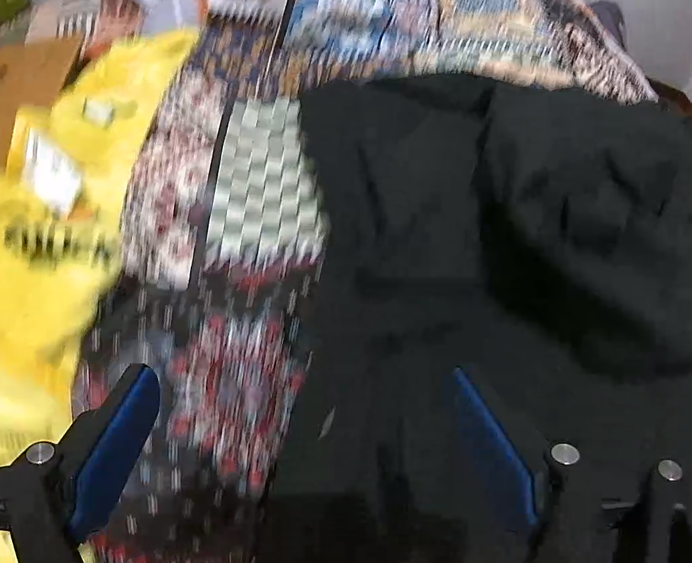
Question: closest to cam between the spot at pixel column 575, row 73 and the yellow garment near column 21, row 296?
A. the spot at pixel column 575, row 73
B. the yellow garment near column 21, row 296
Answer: B. the yellow garment near column 21, row 296

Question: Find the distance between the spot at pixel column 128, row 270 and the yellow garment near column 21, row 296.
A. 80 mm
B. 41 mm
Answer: A. 80 mm

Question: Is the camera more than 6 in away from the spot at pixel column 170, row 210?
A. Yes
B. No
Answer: A. Yes

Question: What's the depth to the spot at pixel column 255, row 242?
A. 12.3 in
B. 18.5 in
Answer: A. 12.3 in

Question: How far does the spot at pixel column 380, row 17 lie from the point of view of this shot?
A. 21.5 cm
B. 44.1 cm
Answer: B. 44.1 cm

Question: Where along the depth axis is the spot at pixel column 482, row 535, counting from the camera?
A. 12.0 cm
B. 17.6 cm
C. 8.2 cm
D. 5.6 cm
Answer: B. 17.6 cm

